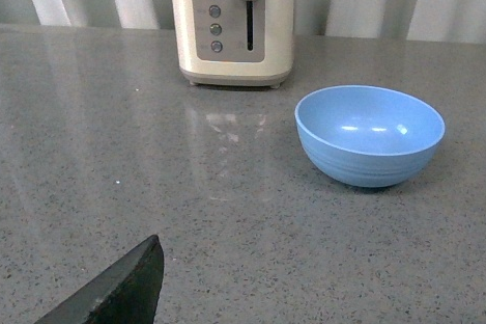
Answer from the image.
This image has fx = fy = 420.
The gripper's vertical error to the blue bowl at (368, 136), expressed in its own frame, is 0.124m down.
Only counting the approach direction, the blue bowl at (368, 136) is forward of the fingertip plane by 0.315m.
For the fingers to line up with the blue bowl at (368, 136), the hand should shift 0.071m to the right.
